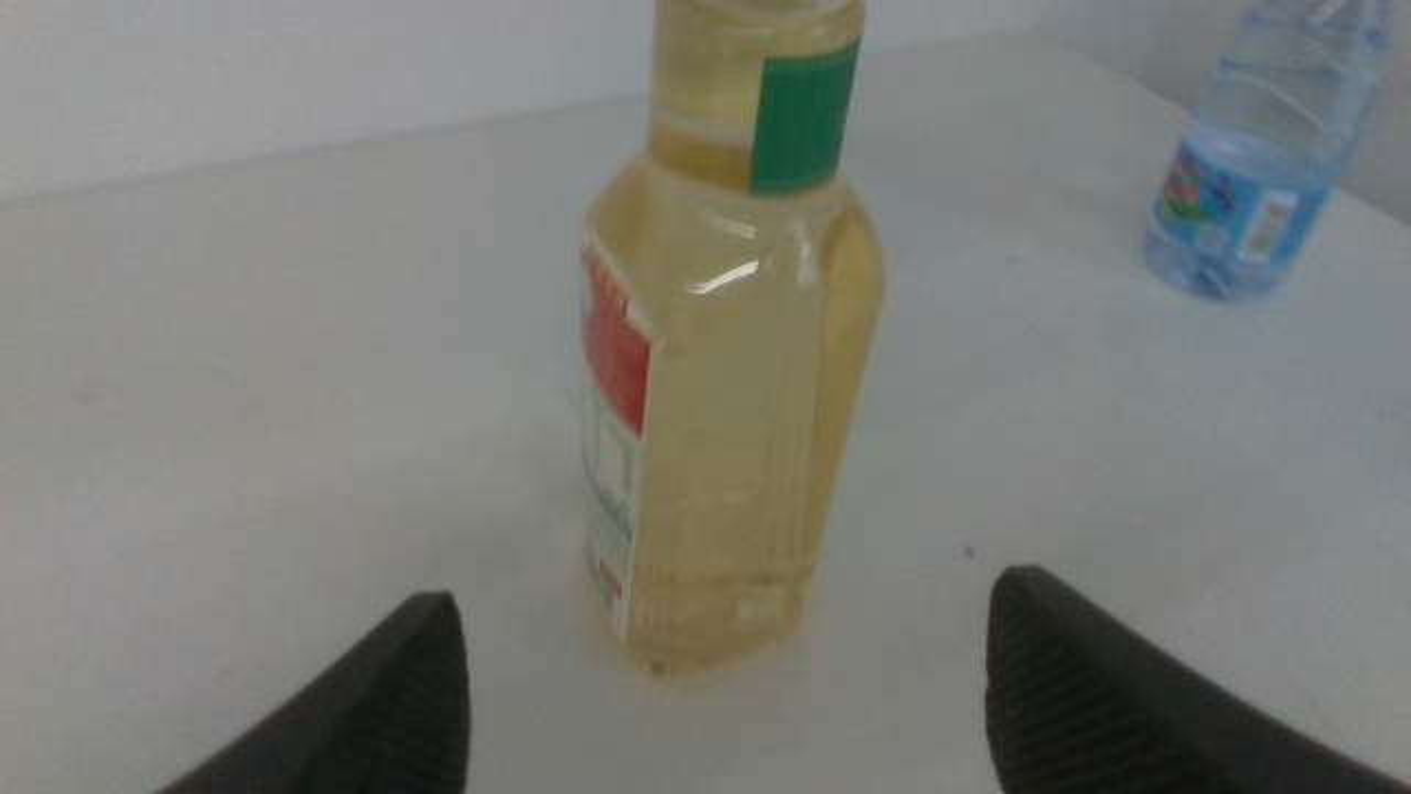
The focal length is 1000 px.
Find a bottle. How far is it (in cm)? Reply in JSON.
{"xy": [1290, 89], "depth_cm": 38.6}
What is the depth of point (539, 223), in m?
0.505
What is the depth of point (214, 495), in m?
0.339
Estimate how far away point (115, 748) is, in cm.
26.4
